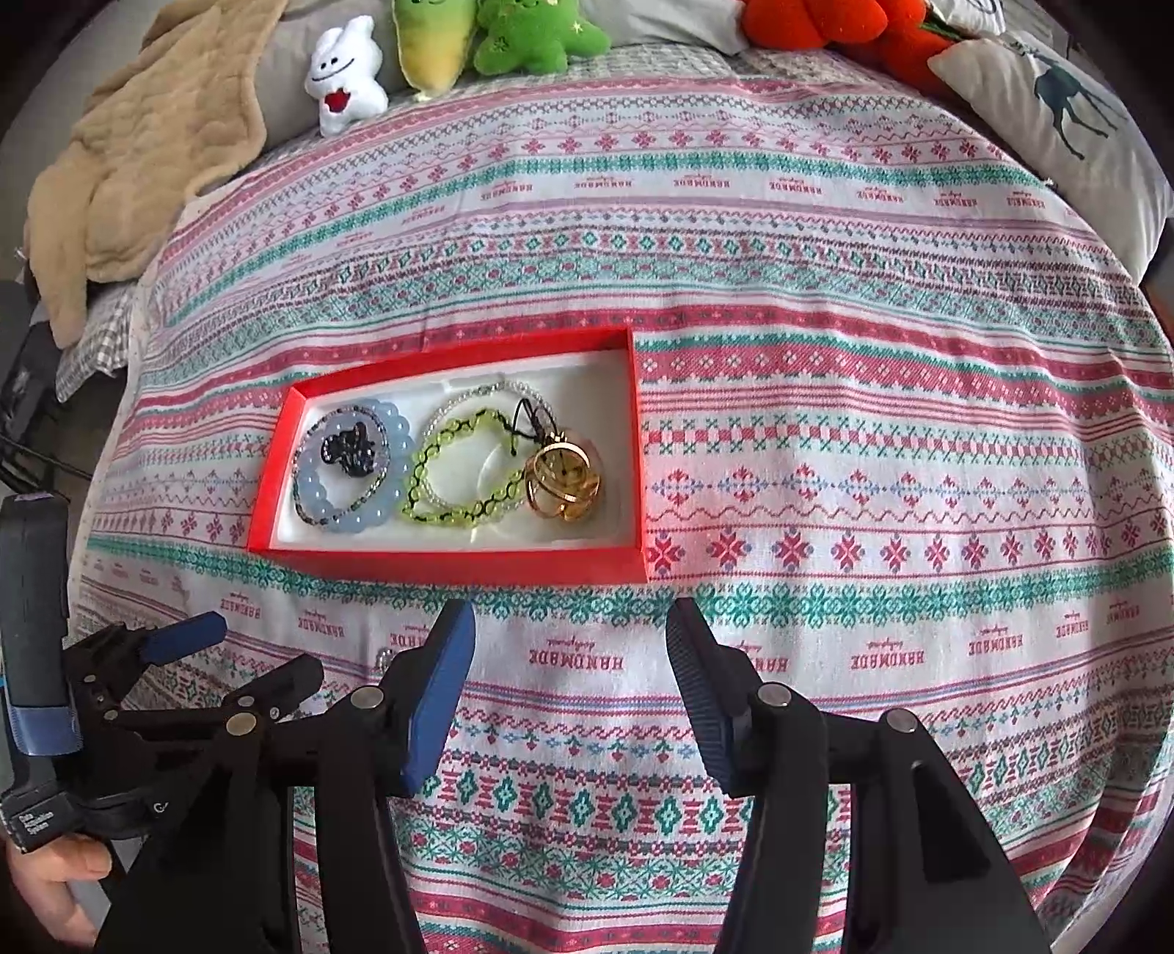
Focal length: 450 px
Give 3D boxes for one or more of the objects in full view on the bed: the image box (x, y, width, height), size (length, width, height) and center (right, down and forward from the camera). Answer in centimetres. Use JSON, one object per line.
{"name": "red box", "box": [247, 329, 401, 257], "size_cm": [18.5, 10.5, 4.4], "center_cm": [-7.0, -0.5, 19.1]}

